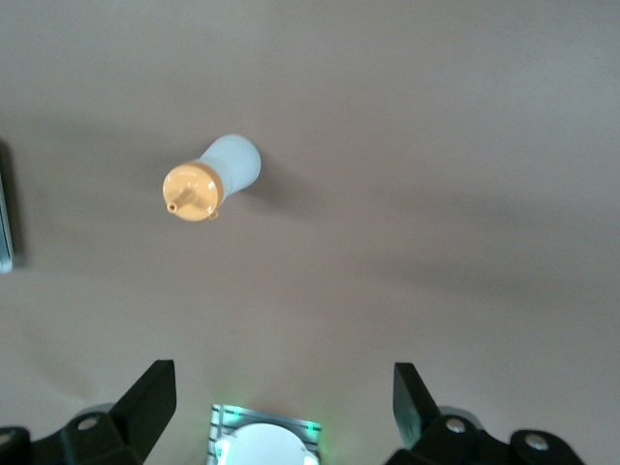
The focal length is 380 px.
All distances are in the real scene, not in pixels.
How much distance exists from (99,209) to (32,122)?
0.454ft

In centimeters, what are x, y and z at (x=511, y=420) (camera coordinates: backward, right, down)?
(-62.7, 33.7, 31.6)

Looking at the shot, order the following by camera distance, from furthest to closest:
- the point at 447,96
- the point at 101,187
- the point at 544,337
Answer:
the point at 544,337
the point at 101,187
the point at 447,96

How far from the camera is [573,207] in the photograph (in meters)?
0.49

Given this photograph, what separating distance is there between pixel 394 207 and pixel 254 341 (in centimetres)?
30.9

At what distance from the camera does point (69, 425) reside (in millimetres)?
105

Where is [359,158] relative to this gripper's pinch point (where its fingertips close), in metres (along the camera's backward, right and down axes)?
(-0.318, 0.072, -0.157)

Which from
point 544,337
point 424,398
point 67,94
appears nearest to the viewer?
point 424,398

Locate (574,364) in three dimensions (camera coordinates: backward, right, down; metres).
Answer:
(-0.576, 0.407, 0.203)

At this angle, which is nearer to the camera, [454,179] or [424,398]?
[424,398]

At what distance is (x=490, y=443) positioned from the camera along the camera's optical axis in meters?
0.10

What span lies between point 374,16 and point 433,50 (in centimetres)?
7.8

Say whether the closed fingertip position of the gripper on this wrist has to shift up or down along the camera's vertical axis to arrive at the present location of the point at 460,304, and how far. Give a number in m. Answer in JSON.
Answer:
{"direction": "down", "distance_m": 0.044}

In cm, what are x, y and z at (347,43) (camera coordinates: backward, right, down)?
(-43.4, 4.0, -22.2)

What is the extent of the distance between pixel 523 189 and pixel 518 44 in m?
0.17

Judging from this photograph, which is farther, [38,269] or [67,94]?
[38,269]

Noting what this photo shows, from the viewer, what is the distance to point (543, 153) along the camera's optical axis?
0.46 m

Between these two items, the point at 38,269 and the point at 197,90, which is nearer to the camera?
the point at 197,90

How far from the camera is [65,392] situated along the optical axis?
0.68 meters

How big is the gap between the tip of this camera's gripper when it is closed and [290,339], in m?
0.45

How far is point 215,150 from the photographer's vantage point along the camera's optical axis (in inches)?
16.86

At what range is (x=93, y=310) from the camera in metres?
0.61

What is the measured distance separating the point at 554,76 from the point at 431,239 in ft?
0.79

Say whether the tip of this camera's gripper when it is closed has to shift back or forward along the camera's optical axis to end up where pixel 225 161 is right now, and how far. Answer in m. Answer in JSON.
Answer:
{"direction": "forward", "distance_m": 0.235}

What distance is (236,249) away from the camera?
545 mm

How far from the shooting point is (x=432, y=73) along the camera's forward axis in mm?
439

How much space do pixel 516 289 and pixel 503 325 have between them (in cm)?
6.2
